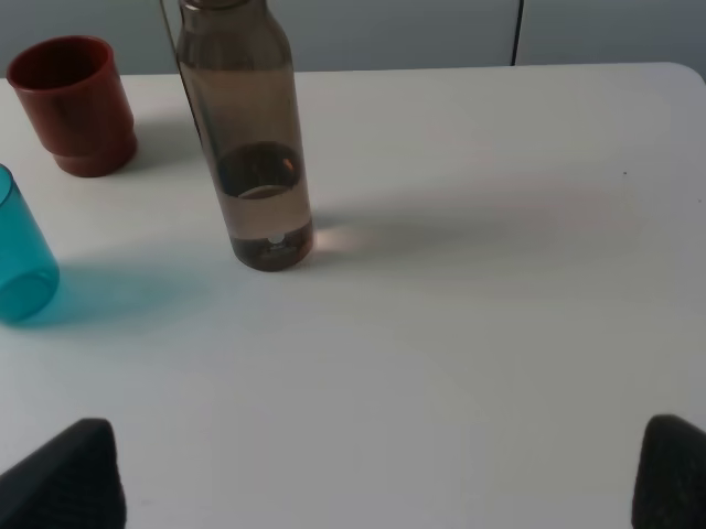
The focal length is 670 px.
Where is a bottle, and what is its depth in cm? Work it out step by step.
Pixel: (248, 142)
Endpoints: (201, 143), (298, 116)
Size in the image = √((298 - 201)² + (143 - 116)²) = 101 px
True size ≈ 5.9 cm
Distance from the camera = focal length · true size / size in the image = 670 · 5.9 / 101 = 39.1 cm
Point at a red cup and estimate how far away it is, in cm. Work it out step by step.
Pixel: (74, 104)
Endpoints: (34, 128), (122, 84)
Size in the image = √((122 - 34)² + (128 - 84)²) = 98 px
True size ≈ 7.3 cm
Distance from the camera = focal length · true size / size in the image = 670 · 7.3 / 98 = 49.9 cm
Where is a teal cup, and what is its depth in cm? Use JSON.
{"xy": [19, 259], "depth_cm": 42.9}
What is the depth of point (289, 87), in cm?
38.3
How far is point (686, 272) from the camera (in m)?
0.467
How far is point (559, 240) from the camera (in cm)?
48.8
